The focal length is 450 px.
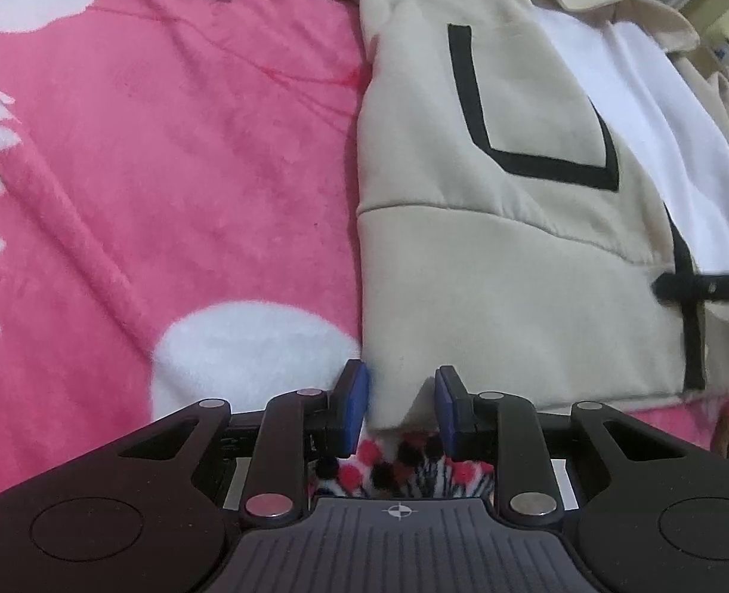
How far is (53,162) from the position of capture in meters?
0.135

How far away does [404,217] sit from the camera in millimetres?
166

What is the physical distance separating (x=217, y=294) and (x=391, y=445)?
3.02 inches

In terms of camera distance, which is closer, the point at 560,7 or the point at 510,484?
the point at 510,484

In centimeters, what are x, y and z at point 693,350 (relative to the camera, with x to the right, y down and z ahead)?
(20.0, 3.7, 21.8)

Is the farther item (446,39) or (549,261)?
(446,39)

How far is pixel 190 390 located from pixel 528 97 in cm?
21.6

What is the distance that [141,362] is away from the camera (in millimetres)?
128

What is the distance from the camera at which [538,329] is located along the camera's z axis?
0.169 metres

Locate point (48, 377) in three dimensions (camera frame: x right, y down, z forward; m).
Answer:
(-0.100, 0.027, 0.113)

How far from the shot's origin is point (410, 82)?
0.618 ft

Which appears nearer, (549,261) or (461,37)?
(549,261)

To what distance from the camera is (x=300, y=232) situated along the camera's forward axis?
16.7 centimetres

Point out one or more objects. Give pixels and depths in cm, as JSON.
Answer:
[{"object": "pink floral blanket", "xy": [161, 146], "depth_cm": 15.7}, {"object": "cream zip jacket", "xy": [459, 116], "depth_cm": 19.4}]

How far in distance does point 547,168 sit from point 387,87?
92 mm

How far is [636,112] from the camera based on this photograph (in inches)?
14.08

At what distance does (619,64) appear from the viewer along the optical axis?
392mm

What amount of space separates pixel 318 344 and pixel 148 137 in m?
0.106
